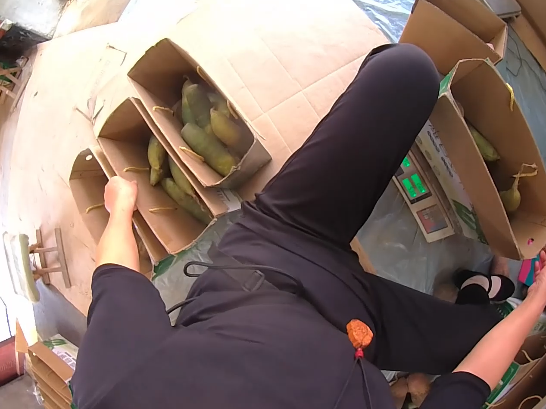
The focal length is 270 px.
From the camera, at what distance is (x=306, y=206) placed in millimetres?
361

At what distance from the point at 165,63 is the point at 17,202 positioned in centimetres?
138.1

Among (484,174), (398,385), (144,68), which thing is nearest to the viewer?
(484,174)

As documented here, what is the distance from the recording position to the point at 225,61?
74.8 cm

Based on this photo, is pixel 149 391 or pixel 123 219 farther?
pixel 123 219

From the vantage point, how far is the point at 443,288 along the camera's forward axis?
25.62 inches

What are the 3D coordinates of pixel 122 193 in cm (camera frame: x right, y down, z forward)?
(-29.6, -2.1, 46.0)

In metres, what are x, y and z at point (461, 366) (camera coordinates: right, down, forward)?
(0.303, 0.253, 0.275)

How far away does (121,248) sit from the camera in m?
0.358

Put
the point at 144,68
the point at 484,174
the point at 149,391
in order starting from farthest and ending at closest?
the point at 144,68 > the point at 484,174 > the point at 149,391

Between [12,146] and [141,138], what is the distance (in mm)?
1376

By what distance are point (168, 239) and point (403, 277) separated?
0.659 metres

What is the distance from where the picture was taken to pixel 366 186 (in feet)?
1.149

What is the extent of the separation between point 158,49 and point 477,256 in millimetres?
1070

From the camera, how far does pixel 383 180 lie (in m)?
0.351

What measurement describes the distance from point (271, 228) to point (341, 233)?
10.7 centimetres

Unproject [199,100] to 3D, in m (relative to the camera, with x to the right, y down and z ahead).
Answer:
(-0.174, -0.253, 0.588)

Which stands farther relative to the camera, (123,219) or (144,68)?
(144,68)

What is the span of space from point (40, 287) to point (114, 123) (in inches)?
48.35

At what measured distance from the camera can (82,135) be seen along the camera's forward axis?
2.851 feet

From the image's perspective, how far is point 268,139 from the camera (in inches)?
28.23

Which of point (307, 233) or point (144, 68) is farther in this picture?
point (144, 68)

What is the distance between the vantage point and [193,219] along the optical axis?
72.7cm
